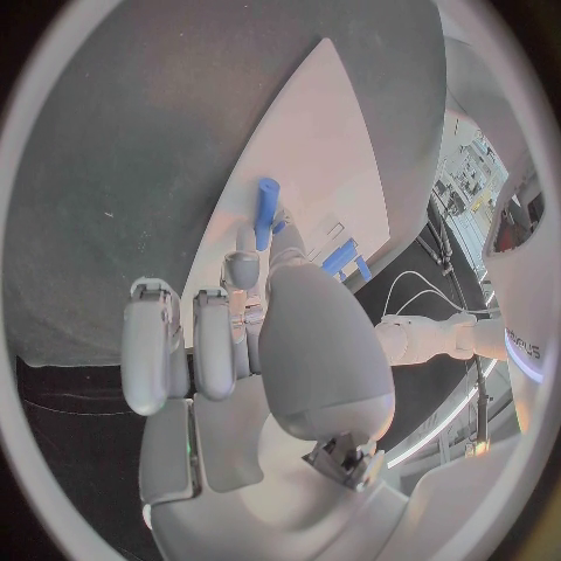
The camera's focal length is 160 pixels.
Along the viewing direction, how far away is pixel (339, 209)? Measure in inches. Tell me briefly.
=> 6.4 inches from the camera.
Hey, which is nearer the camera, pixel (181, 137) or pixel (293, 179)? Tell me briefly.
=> Pixel (181, 137) is in front.
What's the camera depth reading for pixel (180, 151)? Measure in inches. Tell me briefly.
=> 2.7 inches.
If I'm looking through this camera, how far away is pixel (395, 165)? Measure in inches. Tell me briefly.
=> I'd say 5.6 inches.
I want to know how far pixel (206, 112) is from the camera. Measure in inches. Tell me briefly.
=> About 2.3 inches.
